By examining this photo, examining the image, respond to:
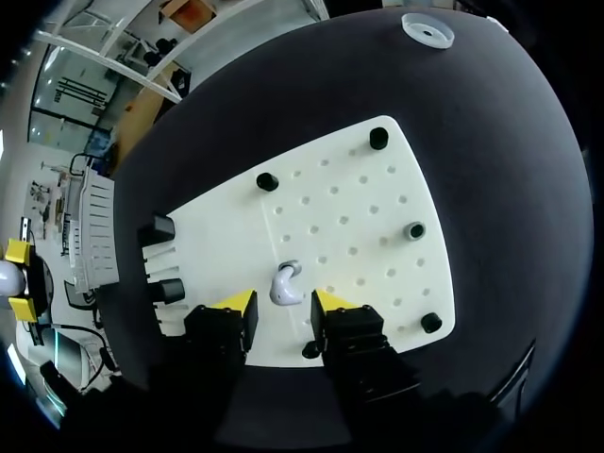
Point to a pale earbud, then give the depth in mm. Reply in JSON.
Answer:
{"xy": [284, 284], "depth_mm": 106}

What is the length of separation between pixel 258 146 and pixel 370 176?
3.69 inches

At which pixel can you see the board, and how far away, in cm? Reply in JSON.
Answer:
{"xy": [359, 209], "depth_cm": 12.1}

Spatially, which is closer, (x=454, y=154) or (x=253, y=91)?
(x=454, y=154)

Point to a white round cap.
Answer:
[427,31]

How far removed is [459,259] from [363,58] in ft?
0.610

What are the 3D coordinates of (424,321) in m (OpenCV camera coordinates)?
(0.087, 0.066, 0.095)

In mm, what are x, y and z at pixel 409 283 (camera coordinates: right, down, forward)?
(75, 40, 105)

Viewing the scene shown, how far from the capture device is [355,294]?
0.382ft

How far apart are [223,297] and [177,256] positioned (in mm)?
68

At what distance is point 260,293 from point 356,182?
0.337 feet

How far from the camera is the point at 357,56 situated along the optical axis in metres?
0.133

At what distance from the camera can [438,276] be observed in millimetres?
98

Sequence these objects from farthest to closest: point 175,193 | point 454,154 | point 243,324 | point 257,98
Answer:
point 175,193, point 257,98, point 454,154, point 243,324

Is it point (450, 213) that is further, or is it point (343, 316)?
point (450, 213)

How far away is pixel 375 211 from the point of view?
0.383ft

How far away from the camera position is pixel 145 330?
214mm

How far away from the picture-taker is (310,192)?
0.437 feet

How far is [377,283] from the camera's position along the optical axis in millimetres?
112

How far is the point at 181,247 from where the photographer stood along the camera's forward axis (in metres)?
0.175
